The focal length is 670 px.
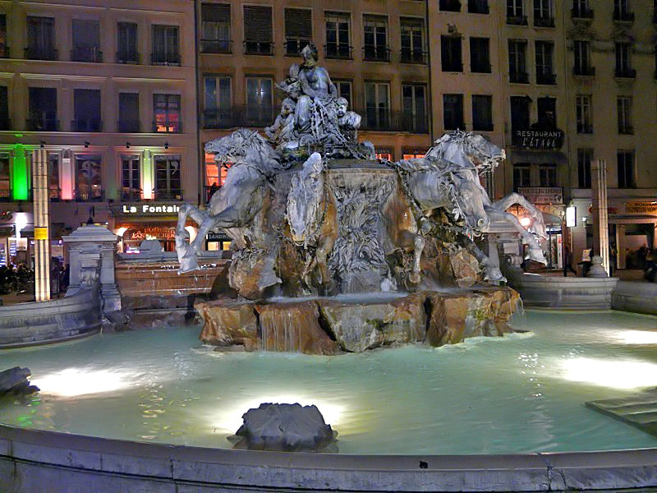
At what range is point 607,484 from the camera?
3.57 meters

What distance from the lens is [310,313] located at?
966 cm

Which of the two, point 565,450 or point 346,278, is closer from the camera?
point 565,450

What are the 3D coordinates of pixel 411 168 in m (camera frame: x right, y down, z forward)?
(1.45, -1.38, 11.74)

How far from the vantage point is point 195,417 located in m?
6.14

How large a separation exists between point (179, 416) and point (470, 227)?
22.4 ft

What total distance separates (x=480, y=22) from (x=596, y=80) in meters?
7.69

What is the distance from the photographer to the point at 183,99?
110ft

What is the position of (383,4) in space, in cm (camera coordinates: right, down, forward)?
(298, -1320, 3647)

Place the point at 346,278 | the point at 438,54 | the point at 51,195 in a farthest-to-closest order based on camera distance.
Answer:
the point at 438,54, the point at 51,195, the point at 346,278

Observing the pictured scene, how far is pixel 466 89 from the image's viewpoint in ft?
123

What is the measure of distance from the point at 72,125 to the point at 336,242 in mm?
24807

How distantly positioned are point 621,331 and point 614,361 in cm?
301

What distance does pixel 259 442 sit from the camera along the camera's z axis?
15.6 feet

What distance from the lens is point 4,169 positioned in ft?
103

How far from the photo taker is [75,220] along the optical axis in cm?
3167

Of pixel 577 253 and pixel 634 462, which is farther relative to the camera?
pixel 577 253

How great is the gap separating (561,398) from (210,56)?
3072 cm

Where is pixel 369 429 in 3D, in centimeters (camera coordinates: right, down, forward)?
(34, 154, 563)

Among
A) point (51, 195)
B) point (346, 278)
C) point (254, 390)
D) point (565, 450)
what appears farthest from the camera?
point (51, 195)

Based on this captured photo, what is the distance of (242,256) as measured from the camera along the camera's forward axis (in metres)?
11.6

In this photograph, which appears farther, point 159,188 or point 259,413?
point 159,188

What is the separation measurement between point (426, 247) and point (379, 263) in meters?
1.07
